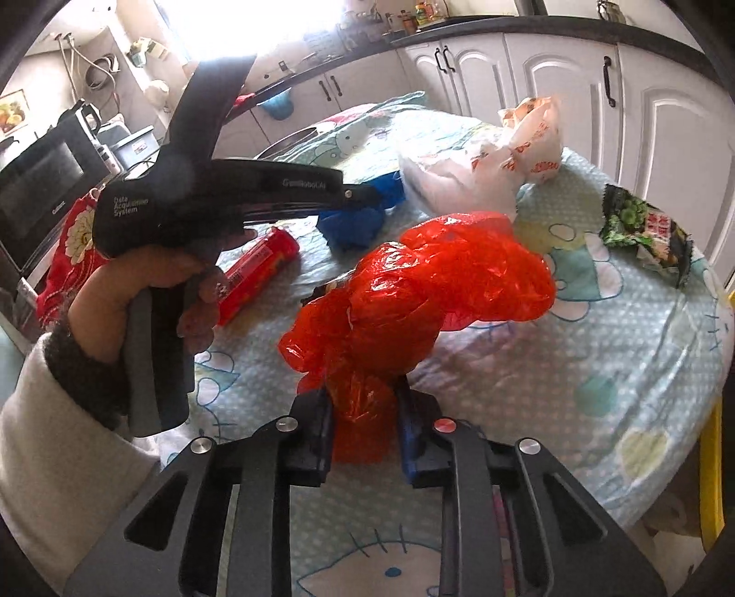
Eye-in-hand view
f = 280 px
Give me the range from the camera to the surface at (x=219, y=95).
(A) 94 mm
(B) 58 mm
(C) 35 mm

A

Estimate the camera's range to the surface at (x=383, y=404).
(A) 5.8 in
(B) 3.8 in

B

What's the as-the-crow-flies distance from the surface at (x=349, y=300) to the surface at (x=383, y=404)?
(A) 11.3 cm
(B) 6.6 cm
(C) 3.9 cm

C

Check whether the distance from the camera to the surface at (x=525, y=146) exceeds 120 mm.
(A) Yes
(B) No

A

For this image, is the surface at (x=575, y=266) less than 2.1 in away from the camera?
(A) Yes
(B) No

B

